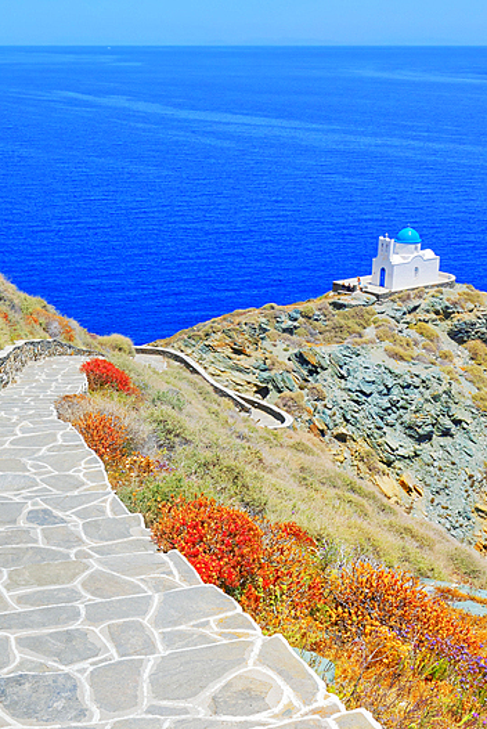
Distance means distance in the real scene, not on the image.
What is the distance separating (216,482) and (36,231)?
2838 inches

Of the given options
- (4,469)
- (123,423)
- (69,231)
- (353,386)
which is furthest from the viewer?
(69,231)

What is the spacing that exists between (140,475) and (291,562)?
8.84ft

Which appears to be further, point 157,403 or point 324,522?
point 157,403

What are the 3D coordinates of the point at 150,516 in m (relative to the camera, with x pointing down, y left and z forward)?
(1.61, 0.99, 8.35)

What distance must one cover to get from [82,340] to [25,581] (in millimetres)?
20850

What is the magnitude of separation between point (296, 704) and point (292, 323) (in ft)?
108

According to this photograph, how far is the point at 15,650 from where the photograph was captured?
5.32 m

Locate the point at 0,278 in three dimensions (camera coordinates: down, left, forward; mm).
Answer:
(-2551, 7323, 24352)

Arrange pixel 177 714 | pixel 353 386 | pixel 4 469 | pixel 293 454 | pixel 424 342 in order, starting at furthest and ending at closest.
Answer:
pixel 424 342 → pixel 353 386 → pixel 293 454 → pixel 4 469 → pixel 177 714

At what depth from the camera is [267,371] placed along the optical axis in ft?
106

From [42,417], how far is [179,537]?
5.29 metres

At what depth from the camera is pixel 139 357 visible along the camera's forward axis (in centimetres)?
3289

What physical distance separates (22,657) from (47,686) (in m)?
0.41

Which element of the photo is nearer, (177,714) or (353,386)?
(177,714)

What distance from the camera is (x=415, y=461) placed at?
96.1ft

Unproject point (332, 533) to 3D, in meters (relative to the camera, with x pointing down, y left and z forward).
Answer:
(2.51, -1.32, 11.80)

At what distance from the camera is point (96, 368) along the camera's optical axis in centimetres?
1612

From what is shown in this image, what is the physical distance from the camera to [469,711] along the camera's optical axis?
600cm

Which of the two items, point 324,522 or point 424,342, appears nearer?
point 324,522

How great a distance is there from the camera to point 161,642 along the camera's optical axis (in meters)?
5.48

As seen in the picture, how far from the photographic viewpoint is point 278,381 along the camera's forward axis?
31.1 meters

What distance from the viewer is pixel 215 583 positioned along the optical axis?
23.2 ft
